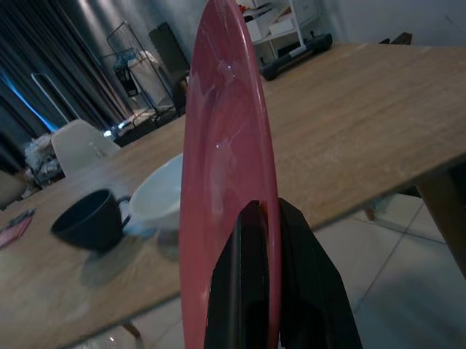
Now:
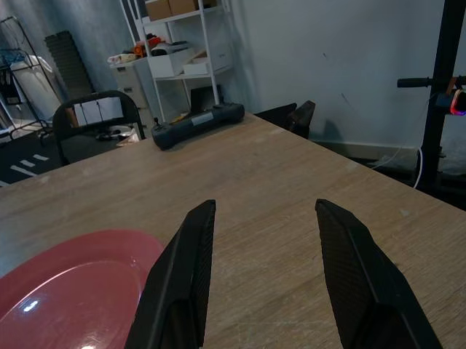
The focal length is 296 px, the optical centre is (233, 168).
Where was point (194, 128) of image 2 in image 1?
[291, 59]
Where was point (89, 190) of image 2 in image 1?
hidden
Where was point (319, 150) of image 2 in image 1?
[398, 48]
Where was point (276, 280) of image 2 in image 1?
[361, 112]
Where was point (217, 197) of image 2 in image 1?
[317, 91]
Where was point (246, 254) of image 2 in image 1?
[340, 108]
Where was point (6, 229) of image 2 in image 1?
[181, 139]
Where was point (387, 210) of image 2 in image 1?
[447, 64]
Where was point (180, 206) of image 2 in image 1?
[291, 101]
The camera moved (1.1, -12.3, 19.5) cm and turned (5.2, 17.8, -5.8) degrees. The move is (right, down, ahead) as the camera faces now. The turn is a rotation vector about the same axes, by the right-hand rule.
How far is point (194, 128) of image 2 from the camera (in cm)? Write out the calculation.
Same point in image 1: (291, 59)
Lens distortion: small
Corrected for the turn = (291, 59) rotated by (-5.2, -17.8, 5.8) degrees = (207, 92)
Disparity in y = 92 - 128 = -36 px
Pixels from centre = 92 - 168 = -76 px
Depth = (focal length × move down - pixels from centre × move ahead) / disparity = (296 × (-12.3) - (-76) × 19.5) / (-36) = (-3640.8 - (-1482)) / (-36) = -2158.8 / (-36) = 60.0 cm
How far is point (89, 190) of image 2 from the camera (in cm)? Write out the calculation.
Same point in image 1: hidden, so can't triangulate
Estimated depth ≈ 50.0 cm
